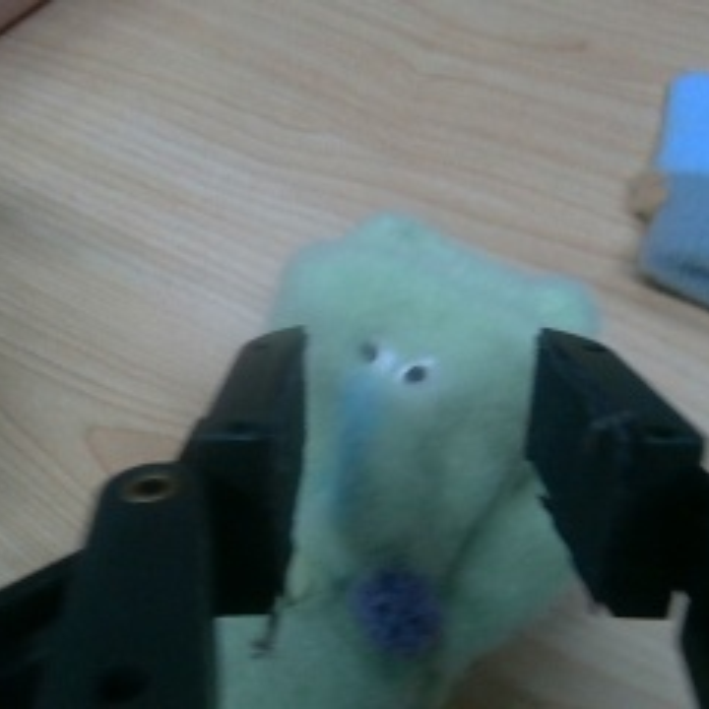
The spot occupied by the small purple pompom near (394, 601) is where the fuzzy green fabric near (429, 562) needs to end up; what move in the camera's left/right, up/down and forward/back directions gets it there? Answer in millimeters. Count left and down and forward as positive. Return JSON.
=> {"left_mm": 5, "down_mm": 5, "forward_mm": -2}
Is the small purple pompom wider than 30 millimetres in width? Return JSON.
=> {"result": false}
